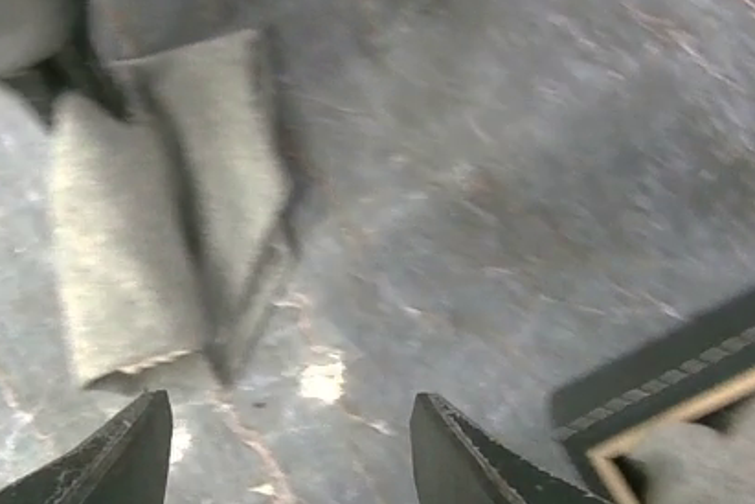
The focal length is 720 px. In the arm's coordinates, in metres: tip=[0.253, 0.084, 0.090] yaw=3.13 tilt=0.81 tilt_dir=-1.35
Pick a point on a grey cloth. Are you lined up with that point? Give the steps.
Grey cloth: at (169, 197)
Going straight down, the gripper lands at: (353, 362)
Offset right in the picture ≈ -0.053 m
Offset up in the picture ≈ 0.051 m
Picture right, in the arm's axes = (cos(yaw), sin(yaw)) = (cos(3.13), sin(3.13)) = (-1.000, 0.012)
Picture up, in the arm's axes = (-sin(yaw), cos(yaw)) = (-0.012, -1.000)
Move = offset right × picture right + offset up × picture up = -0.053 × (-1.000, 0.012) + 0.051 × (-0.012, -1.000) = (0.052, -0.052) m
Goal = tip + move = (0.253, 0.084) + (0.052, -0.052) = (0.305, 0.032) m
Distance to move = √(0.052² + (-0.052)²) = 0.074 m
Lined up (within 0.02 m)? 0.074 ≥ 0.02, so no
